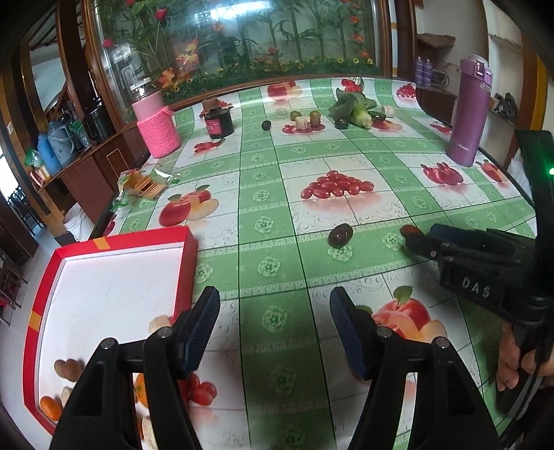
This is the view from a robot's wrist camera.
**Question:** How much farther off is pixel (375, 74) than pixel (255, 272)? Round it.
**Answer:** The gap is 82 cm.

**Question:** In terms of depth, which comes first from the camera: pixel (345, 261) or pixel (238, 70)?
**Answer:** Pixel (345, 261) is the nearer one.

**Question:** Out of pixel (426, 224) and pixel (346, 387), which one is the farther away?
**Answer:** pixel (426, 224)

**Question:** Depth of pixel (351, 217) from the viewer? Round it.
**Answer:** It's about 22 cm away.

